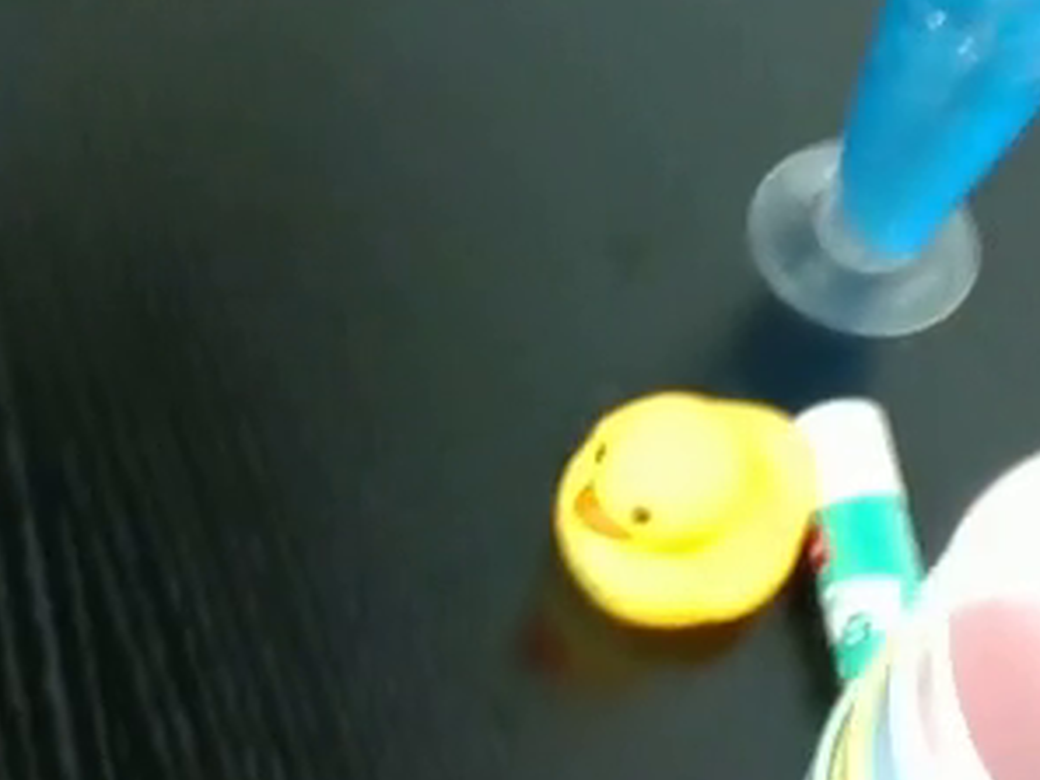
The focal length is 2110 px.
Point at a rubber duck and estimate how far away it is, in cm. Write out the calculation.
Location: (684, 498)
Opposite edges: (555, 508), (810, 508)
Size in the image = 810 − 555 = 255 px
Actual size ≈ 4.9 cm
Depth = focal length × actual size ÷ size in the image = 2110 × 4.9 ÷ 255 = 40.5 cm
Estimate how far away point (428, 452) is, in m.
0.410
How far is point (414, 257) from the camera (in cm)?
43.6
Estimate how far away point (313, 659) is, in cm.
38.0
